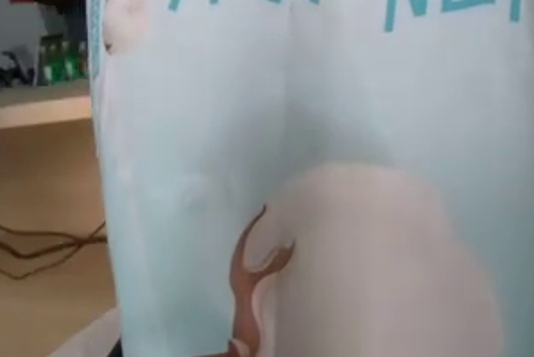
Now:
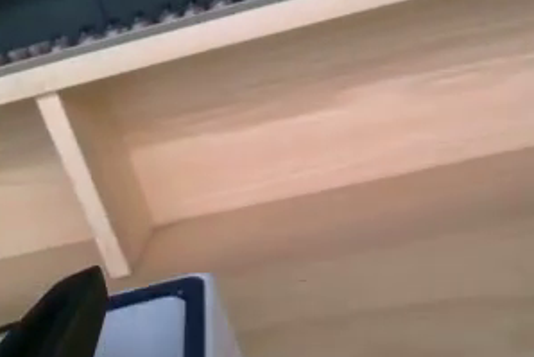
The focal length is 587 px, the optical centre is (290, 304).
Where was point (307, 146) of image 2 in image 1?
out of view
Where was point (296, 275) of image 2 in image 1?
out of view
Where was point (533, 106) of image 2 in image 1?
out of view
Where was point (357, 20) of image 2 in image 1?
out of view
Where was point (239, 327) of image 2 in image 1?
out of view
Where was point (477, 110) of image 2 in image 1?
out of view
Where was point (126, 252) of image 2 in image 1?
out of view
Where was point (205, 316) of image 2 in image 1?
out of view
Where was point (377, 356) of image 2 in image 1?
out of view
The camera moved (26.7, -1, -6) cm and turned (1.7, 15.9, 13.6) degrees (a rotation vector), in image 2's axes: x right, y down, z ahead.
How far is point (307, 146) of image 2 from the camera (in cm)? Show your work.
Match in image 1: out of view, so can't triangulate
Depth by eye ≈ 54.7 cm
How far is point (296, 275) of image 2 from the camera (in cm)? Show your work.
Match in image 1: out of view, so can't triangulate
Depth by eye ≈ 44.1 cm
